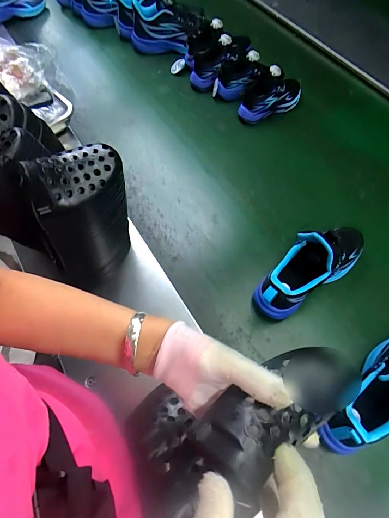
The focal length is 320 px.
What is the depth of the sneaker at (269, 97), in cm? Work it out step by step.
Edges: (237, 109), (301, 87)
True span parallel to the image plane: about 17.8 cm
Span in pixels = sqrt((301 - 237)^2 + (109 - 87)^2) = 68 px
Distance from the camera = focal length * true span / span in pixels = 320 * 17.8 / 68 = 83.8 cm
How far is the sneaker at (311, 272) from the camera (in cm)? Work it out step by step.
Edges: (253, 307), (357, 230)
True span parallel to the image plane: about 23.1 cm
Span in pixels = sqrt((357 - 253)^2 + (307 - 230)^2) = 129 px
Distance from the camera = focal length * true span / span in pixels = 320 * 23.1 / 129 = 57.3 cm
